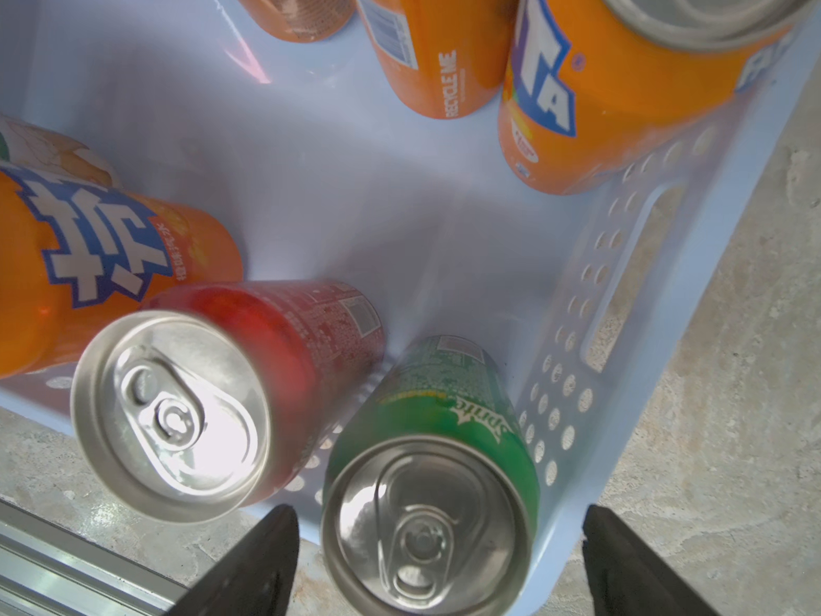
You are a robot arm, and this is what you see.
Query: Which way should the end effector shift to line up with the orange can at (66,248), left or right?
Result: Left
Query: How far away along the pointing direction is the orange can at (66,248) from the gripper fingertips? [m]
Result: 0.045 m
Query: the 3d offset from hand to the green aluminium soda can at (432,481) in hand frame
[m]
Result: 0.002 m to the left, 0.014 m up and 0.001 m forward
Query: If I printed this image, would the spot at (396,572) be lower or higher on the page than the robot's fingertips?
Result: Lower
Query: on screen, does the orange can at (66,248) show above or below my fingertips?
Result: Above
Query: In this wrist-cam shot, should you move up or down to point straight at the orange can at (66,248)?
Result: Up
